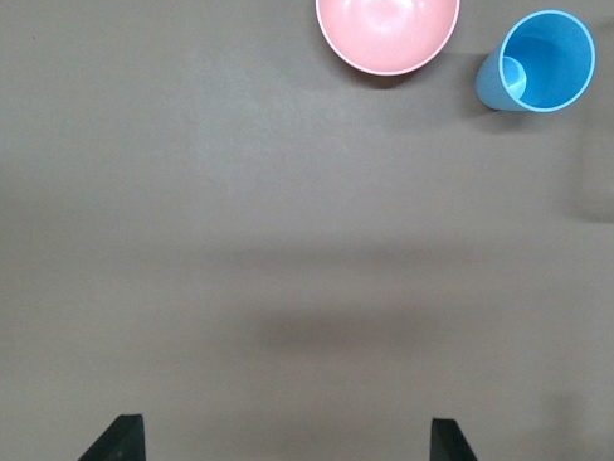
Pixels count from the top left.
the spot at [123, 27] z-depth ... 52.0 cm.
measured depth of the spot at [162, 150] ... 53.4 cm.
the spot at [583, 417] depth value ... 56.7 cm.
